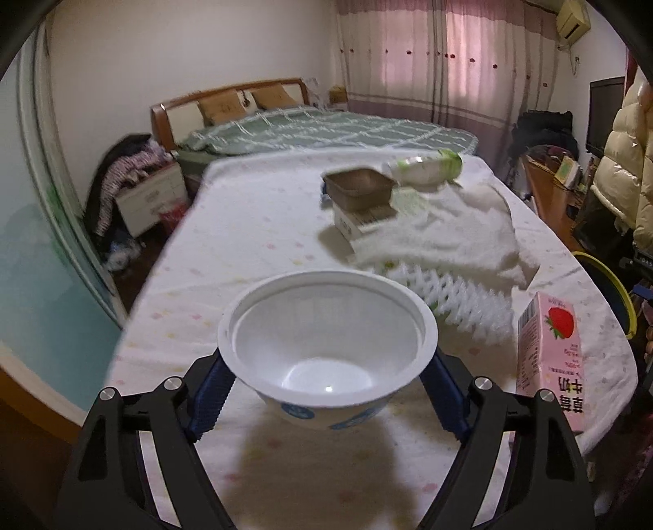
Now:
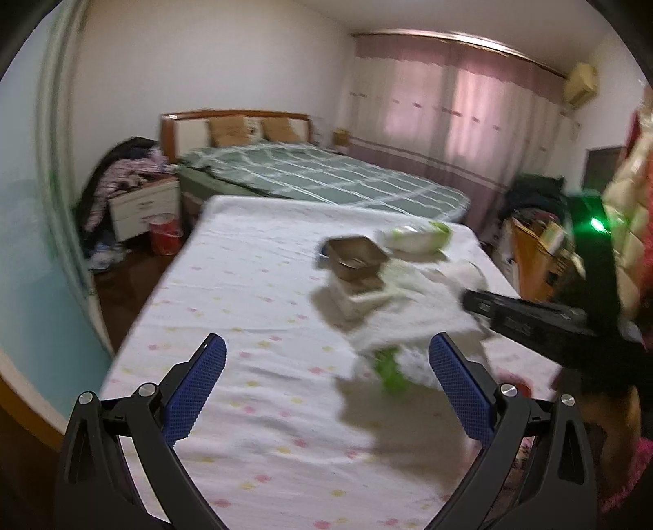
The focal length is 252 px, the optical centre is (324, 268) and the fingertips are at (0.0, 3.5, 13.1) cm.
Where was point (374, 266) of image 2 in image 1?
[381, 192]
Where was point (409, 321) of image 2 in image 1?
[425, 243]
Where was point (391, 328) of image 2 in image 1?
[406, 250]
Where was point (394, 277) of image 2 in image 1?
[406, 204]
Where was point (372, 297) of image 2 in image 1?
[383, 225]
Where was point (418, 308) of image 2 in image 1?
[434, 230]
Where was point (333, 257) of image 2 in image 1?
[335, 190]
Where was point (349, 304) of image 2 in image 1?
[359, 235]
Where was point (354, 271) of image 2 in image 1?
[359, 200]
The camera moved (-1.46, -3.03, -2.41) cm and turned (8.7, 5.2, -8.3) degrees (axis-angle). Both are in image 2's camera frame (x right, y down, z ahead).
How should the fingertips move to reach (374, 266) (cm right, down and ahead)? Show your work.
In image 1: (381, 192)
Lens distortion: too large to triangulate
Estimated depth ~ 29.2 cm
Right of the camera ~ 6.0 cm
Down from the camera ~ -0.2 cm
From the fingertips = (right, down, depth) - fingertips = (6.0, -0.2, 29.2) - (0.0, 3.5, 13.1) = (6.0, -3.7, 16.1) cm
Between the fingers? no
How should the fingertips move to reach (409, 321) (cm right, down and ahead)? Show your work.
In image 1: (425, 243)
Lens distortion: too large to triangulate
Estimated depth ~ 20.6 cm
Right of the camera ~ 7.4 cm
Down from the camera ~ 4.7 cm
From the fingertips = (right, down, depth) - fingertips = (7.4, 4.7, 20.6) - (0.0, 3.5, 13.1) = (7.4, 1.2, 7.5) cm
Between the fingers? no
